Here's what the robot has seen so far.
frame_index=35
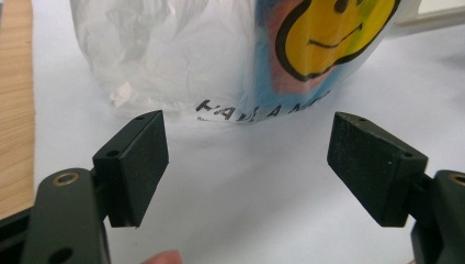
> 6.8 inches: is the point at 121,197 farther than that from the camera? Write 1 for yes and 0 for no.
0
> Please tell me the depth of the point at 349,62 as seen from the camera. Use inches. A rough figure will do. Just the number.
8
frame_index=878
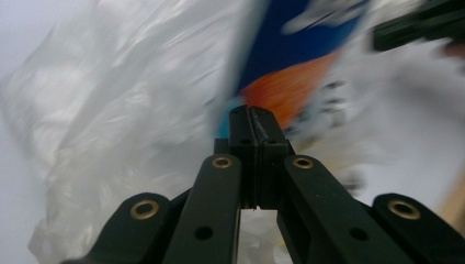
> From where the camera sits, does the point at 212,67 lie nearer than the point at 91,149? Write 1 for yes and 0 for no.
0
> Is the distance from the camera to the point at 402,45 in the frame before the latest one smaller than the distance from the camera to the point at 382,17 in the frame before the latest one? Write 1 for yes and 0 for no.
0
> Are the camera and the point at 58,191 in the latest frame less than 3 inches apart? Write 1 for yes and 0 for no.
0
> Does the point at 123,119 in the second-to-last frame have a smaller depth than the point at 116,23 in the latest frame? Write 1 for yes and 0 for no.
1
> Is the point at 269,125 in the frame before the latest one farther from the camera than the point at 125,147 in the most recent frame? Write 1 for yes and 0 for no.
1
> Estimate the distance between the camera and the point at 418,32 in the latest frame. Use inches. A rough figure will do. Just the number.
9
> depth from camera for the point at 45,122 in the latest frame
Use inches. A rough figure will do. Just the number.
7
